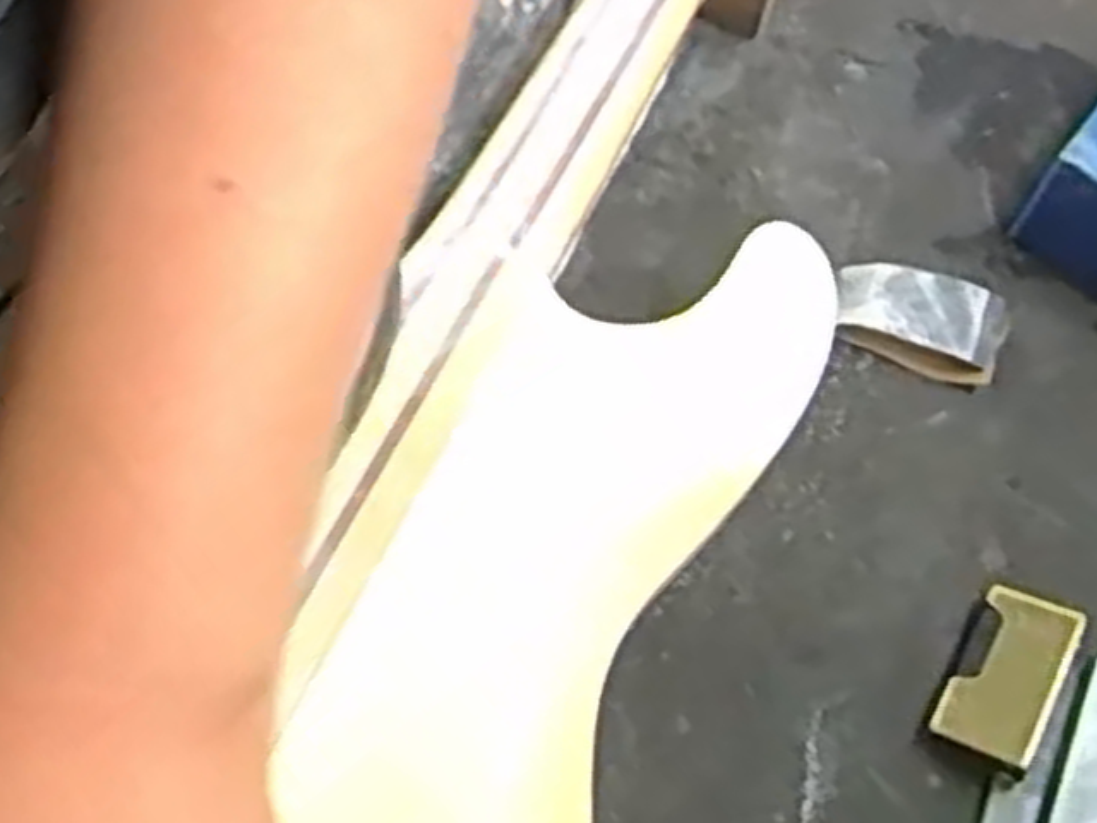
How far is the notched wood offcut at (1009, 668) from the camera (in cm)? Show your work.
Edges: (1041, 597), (976, 752)
Actual size ≈ 6.2 cm
Size in the image = sqrt((1041 - 976)^2 + (752 - 597)^2) = 168 px
Focal length ≈ 1320 px
Distance = focal length * actual size / size in the image = 1320 * 6.2 / 168 = 48.7 cm
